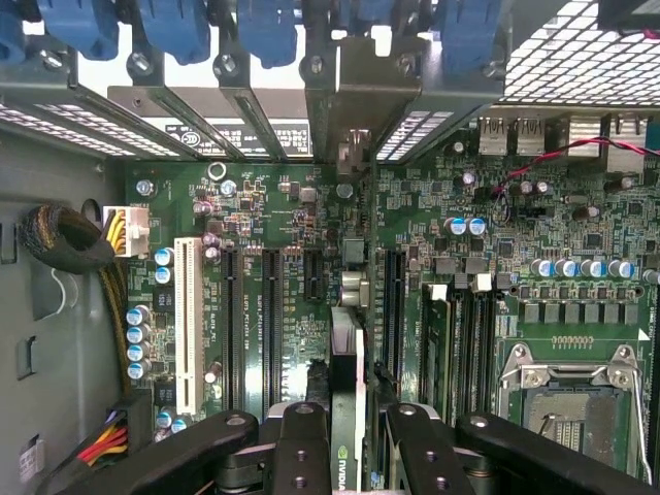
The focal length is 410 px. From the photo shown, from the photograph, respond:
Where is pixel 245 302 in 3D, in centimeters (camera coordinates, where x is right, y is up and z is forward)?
(-4.2, -2.6, 20.6)

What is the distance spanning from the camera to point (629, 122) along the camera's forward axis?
17.5cm

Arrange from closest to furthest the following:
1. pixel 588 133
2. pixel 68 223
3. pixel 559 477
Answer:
pixel 559 477, pixel 68 223, pixel 588 133

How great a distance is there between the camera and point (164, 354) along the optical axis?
20.5 centimetres

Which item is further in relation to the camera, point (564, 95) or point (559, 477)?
point (564, 95)

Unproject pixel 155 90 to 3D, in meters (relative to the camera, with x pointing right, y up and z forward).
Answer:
(-0.043, 0.040, 0.099)

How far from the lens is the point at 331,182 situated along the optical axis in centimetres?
20.4

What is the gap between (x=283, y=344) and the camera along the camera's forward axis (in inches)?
8.17

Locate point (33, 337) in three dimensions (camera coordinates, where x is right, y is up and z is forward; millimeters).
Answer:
(-111, -32, 151)

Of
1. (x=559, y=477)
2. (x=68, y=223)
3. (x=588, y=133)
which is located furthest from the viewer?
(x=588, y=133)

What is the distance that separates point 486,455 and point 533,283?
0.457ft

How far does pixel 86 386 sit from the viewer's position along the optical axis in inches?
7.17

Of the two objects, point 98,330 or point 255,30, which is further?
point 98,330

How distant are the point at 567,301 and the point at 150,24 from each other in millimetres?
218

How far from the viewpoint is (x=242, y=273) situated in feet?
0.671

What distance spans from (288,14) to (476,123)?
0.427 ft

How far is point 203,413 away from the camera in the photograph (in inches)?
8.16

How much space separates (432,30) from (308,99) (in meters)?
0.034

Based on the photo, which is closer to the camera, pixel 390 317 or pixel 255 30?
pixel 255 30

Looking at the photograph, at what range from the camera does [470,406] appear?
0.690ft

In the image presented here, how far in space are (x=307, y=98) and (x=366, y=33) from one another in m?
0.021

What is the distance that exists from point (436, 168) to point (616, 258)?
0.345 ft

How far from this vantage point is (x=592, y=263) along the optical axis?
20.0 cm
